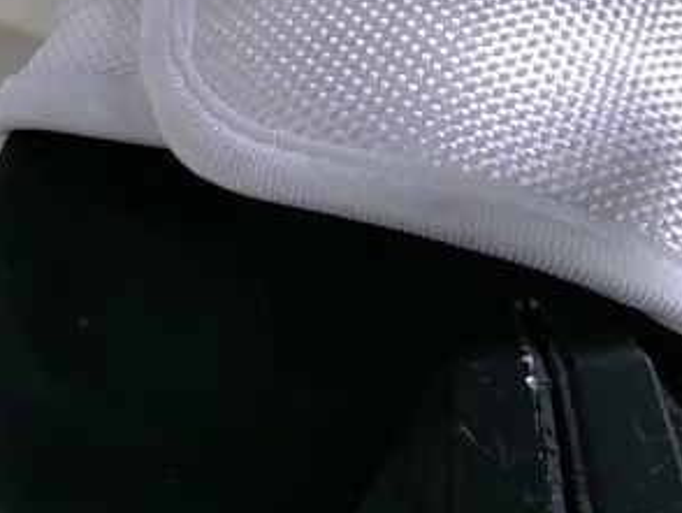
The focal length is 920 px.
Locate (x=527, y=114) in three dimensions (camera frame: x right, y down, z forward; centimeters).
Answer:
(1.7, -1.3, 8.4)

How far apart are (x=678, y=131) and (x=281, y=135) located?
39 millimetres

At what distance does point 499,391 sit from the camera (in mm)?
69

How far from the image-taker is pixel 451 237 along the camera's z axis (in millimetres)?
84

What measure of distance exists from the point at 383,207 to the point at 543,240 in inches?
0.59

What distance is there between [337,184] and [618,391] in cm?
3.2

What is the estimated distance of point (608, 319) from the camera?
0.315 feet

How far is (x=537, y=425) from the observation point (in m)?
0.066

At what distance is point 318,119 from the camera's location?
8.7 centimetres

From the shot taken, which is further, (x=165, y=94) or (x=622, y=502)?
(x=165, y=94)

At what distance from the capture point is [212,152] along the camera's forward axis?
91 millimetres

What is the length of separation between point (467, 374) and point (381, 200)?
20 mm

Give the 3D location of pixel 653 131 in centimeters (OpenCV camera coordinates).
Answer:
(3.0, -1.2, 8.6)

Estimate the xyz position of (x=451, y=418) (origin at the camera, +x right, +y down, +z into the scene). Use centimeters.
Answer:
(0.8, 1.2, 6.8)

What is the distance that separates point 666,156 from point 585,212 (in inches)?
0.44

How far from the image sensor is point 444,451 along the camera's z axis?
0.216 feet

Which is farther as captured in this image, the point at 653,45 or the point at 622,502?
the point at 653,45

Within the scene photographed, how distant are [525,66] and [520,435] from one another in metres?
0.038

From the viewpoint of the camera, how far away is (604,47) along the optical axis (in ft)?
0.290

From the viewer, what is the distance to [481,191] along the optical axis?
8.2 centimetres
